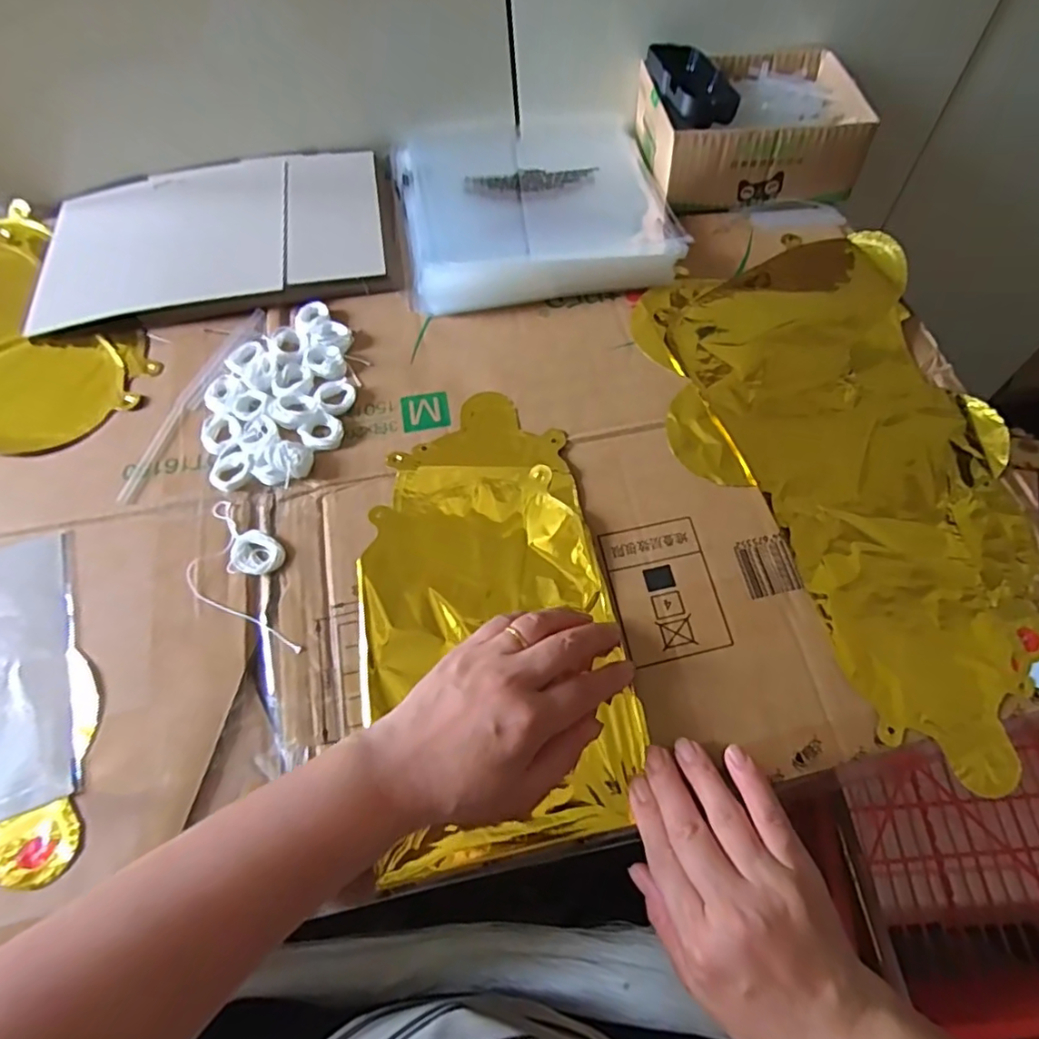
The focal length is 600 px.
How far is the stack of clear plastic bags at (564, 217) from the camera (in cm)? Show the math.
Endpoints: (409, 272), (687, 236)
True size ≈ 25.2 cm
Apparent size = √((687 - 409)² + (272 - 236)²) = 280 px
Distance = focal length × true size / apparent size = 600 × 25.2 / 280 = 54.0 cm
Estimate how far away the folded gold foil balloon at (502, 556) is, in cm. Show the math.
Endpoints: (474, 395), (591, 835)
True size ≈ 28.7 cm
Apparent size = √((591 - 474)² + (835 - 395)²) = 455 px
Distance = focal length × true size / apparent size = 600 × 28.7 / 455 = 37.8 cm
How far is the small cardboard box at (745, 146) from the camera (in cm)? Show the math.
Endpoints: (636, 139), (879, 120)
True size ≈ 22.6 cm
Apparent size = √((879 - 636)² + (139 - 120)²) = 244 px
Distance = focal length × true size / apparent size = 600 × 22.6 / 244 = 55.6 cm
